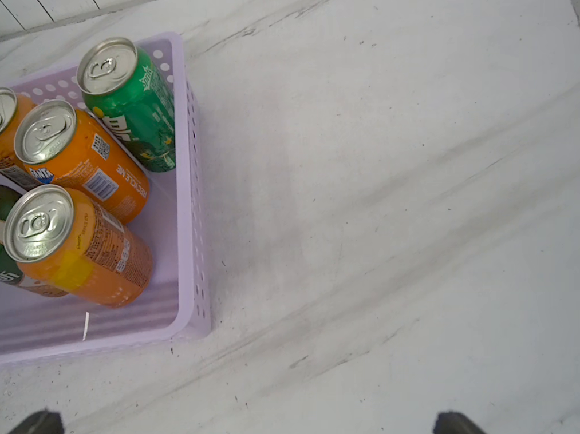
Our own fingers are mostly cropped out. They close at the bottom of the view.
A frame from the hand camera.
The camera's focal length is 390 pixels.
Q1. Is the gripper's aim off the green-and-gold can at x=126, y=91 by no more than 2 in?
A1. no

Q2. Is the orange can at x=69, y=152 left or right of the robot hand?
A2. Going by the photo, left.

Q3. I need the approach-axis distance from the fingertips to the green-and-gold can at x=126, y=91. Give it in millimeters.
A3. 245 mm.

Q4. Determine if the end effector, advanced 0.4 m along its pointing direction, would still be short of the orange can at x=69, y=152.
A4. no

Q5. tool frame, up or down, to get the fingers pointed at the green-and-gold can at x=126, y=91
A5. The gripper should go up.

